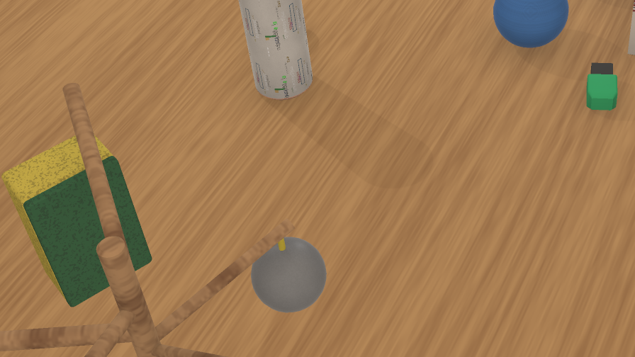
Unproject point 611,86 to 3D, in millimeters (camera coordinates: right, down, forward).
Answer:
(247, -77, 848)

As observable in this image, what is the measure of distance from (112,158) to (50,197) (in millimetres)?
42

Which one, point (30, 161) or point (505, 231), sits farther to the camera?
point (505, 231)

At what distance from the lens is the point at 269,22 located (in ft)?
2.79

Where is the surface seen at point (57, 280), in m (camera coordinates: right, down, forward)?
(-0.157, 0.062, 0.614)

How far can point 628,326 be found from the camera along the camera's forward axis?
2.274 feet

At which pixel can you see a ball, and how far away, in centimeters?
(289, 276), 55.2 centimeters

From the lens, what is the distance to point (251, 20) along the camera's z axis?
0.86m

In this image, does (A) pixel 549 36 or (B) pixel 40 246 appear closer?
(B) pixel 40 246

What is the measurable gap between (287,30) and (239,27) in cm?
15.5

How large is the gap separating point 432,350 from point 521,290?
82mm

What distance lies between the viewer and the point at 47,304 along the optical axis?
2.518 ft

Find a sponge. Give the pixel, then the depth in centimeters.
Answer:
(71, 217), 59.0 centimeters

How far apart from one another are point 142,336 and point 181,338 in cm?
21.5

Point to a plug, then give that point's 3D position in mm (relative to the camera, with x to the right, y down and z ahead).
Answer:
(602, 87), at (239, -76, 849)

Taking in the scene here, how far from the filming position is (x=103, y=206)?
553mm

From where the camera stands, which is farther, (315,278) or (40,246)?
(40,246)

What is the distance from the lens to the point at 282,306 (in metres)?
0.56

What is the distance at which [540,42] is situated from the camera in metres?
0.90

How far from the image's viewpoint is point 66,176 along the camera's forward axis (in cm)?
58.2
